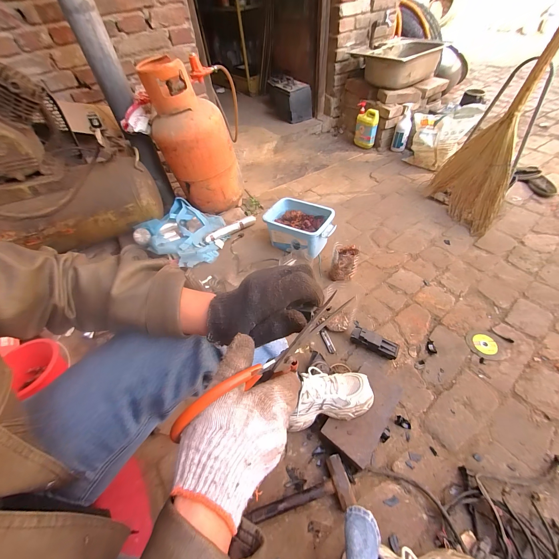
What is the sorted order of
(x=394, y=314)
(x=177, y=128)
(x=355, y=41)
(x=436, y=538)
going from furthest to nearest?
(x=355, y=41)
(x=177, y=128)
(x=394, y=314)
(x=436, y=538)

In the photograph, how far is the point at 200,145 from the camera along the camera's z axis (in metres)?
1.029

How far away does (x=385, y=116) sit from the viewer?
4.955 ft

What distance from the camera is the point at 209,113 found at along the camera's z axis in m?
0.993

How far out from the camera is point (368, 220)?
1.197 meters

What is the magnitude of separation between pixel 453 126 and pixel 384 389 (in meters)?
1.340

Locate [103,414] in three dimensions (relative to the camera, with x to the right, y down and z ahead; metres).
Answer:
(-0.242, 0.186, 0.345)

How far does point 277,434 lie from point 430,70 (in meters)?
1.966

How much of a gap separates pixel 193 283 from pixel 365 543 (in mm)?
408

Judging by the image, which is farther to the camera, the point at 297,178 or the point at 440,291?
the point at 297,178

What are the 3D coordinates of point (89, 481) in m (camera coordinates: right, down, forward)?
(-0.277, 0.295, 0.367)

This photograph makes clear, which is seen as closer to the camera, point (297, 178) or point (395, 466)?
point (395, 466)

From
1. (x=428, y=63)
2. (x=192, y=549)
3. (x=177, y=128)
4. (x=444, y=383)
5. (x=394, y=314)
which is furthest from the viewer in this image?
(x=428, y=63)

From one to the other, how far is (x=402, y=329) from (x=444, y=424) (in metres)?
0.274

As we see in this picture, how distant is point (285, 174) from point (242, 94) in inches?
51.89

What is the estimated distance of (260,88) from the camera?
225.9 centimetres

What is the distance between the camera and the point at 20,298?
0.260 metres

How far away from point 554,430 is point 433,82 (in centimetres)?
179.0

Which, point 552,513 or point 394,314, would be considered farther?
point 394,314

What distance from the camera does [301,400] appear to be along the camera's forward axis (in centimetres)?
59.0

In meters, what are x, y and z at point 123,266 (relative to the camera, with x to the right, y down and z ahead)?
(-0.190, -0.016, 0.306)

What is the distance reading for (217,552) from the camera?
6.33 inches

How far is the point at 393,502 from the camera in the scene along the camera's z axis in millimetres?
548
